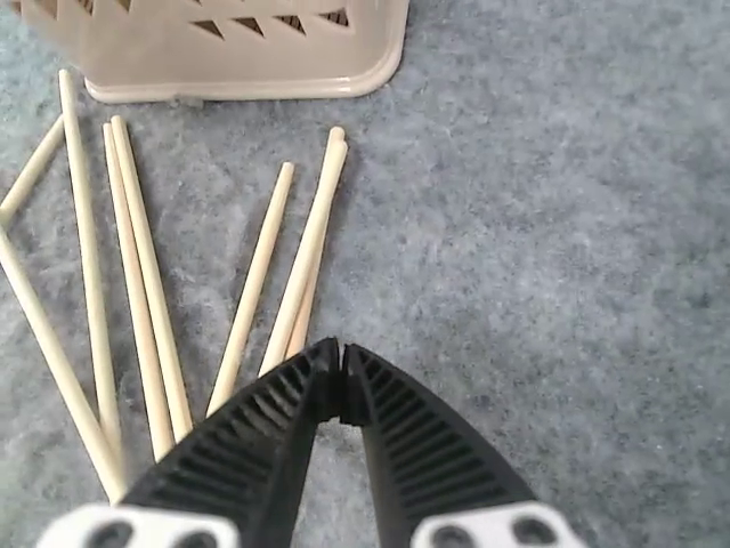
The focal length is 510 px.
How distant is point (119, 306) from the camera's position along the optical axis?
190 mm

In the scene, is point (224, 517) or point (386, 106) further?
point (386, 106)

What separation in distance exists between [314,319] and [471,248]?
57mm

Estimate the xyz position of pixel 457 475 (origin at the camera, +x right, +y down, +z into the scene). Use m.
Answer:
(0.014, 0.034, 0.088)

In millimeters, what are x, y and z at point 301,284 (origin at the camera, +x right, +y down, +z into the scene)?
(-25, 3, 171)

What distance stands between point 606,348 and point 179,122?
0.600 feet

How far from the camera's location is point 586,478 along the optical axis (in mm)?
140

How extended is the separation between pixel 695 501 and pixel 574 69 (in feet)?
0.463

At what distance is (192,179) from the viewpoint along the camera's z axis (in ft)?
0.666

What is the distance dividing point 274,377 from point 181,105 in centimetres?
15.3

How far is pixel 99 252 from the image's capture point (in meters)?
0.201

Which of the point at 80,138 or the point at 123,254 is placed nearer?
the point at 123,254

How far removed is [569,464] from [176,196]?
0.546 ft

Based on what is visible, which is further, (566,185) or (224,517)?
(566,185)

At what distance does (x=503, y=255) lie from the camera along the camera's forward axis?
16.6cm

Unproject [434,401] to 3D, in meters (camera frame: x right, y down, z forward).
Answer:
(0.012, 0.026, 0.106)

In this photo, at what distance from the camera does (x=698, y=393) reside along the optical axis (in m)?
0.141

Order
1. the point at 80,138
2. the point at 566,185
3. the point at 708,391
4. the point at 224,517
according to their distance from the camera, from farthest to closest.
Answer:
the point at 80,138, the point at 566,185, the point at 708,391, the point at 224,517

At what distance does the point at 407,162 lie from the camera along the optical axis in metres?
0.185

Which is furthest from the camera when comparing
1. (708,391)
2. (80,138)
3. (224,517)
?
(80,138)

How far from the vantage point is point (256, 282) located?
177 mm

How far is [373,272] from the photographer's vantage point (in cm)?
17.3

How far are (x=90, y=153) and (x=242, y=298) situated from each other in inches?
4.17
